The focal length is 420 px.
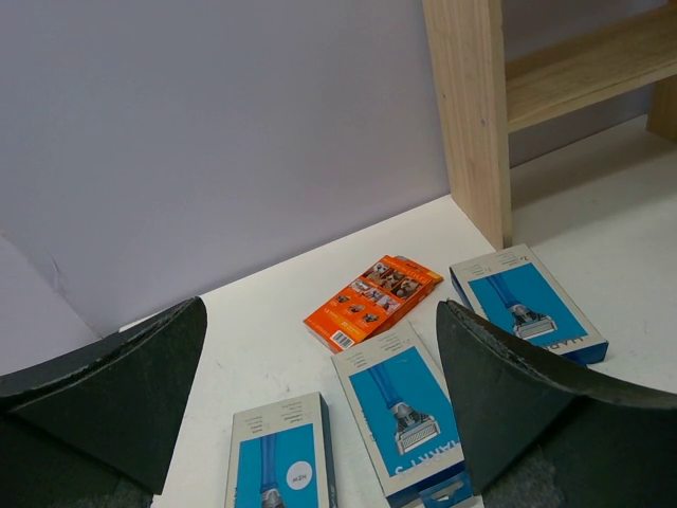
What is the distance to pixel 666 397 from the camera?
0.217 ft

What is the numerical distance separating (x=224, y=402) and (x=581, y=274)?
516 mm

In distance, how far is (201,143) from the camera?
627 mm

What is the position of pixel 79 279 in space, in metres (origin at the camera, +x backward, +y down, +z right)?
(-0.698, 0.036, -0.435)

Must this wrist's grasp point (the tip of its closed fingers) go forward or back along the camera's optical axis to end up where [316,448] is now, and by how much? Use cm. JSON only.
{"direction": "forward", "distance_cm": 29.6}

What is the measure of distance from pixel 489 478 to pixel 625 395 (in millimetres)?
46

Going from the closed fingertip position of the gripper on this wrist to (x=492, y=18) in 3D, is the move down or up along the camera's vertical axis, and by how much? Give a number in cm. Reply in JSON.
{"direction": "up", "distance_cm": 26.5}

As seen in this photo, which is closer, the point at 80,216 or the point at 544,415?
the point at 544,415

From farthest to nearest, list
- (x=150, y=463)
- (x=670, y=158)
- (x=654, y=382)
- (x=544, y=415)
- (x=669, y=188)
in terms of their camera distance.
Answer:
(x=670, y=158), (x=669, y=188), (x=654, y=382), (x=150, y=463), (x=544, y=415)

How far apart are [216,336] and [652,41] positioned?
758 mm

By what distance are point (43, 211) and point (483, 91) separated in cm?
64.3

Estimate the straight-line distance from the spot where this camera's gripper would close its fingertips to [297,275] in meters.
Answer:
0.589

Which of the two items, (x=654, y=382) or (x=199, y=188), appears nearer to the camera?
(x=654, y=382)

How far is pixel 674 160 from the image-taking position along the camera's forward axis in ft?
2.228

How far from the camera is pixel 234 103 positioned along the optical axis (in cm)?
60.7

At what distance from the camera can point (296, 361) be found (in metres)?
0.589

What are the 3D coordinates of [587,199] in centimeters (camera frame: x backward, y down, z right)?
(-66.8, -9.6, 40.7)

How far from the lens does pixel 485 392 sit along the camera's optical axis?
0.102 metres

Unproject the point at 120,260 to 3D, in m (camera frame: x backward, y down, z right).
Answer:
(-0.699, 0.004, -0.366)

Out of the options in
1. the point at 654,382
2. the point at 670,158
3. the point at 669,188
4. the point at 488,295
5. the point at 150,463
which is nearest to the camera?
the point at 150,463

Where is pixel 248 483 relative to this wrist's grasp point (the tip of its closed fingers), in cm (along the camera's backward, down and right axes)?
(-28.8, 22.1, -8.9)

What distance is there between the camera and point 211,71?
57.6 cm

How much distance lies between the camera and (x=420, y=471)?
1.299 feet

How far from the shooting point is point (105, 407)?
8.6 cm

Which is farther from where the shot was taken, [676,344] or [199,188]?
[199,188]

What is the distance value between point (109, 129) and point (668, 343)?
75.3 cm
